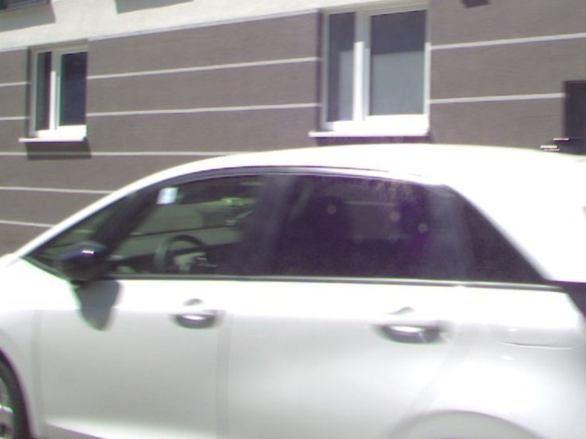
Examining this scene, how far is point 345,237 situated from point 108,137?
8202 millimetres

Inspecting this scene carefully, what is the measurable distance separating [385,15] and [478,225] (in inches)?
236

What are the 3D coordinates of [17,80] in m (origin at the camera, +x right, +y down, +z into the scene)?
(-4.10, -2.03, 11.96)

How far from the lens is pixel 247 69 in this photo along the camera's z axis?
9.10 metres

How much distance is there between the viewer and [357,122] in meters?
8.31

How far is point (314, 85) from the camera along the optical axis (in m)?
8.51

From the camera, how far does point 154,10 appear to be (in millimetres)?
10064

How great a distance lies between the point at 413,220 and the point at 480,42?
4.36 m

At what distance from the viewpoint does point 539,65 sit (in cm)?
688

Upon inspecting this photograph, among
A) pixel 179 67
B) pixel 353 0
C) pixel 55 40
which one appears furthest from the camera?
pixel 55 40

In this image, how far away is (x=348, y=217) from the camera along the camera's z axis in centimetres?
287

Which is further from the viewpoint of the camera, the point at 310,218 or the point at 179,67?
the point at 179,67

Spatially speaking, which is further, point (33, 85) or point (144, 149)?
point (33, 85)

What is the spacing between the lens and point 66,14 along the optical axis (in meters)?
11.2

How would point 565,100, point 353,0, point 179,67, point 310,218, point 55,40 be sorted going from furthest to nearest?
point 55,40 > point 179,67 > point 353,0 > point 565,100 > point 310,218

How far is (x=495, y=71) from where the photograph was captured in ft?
23.5

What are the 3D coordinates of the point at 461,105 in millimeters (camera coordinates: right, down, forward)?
(1653, -1069, 7395)

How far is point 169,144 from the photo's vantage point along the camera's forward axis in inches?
391

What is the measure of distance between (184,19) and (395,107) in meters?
3.21

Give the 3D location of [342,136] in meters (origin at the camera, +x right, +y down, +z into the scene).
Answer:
(0.54, -0.84, 8.19)

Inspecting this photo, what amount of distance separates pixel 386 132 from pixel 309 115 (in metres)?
0.94

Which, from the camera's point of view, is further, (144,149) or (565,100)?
(144,149)

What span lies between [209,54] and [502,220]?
296 inches
